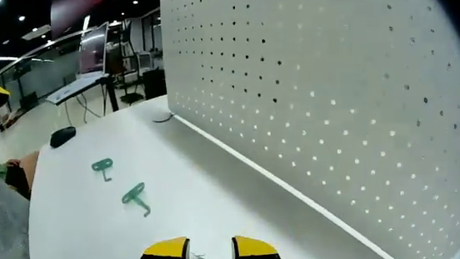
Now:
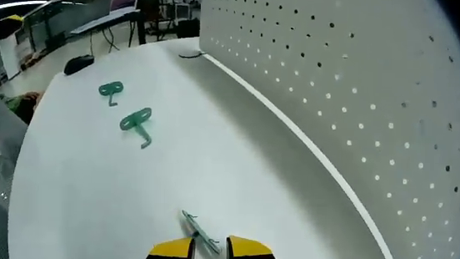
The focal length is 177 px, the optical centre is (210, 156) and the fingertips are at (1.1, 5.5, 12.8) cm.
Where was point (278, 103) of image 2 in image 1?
[256, 160]
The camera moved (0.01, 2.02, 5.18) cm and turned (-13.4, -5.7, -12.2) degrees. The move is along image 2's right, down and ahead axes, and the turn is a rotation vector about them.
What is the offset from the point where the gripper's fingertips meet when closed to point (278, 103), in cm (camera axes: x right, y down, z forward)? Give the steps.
Same point in image 1: (256, 160)
Lens distortion: too large to triangulate
Depth ≈ 23.4 cm
Right of the camera ≈ 9.9 cm
Down from the camera ≈ -7.6 cm
From the fingertips = (right, down, depth) − fingertips = (9.9, -7.6, 23.4) − (1.1, 5.5, 12.8) = (8.8, -13.1, 10.6) cm
Is that point where the fingertips would close? no
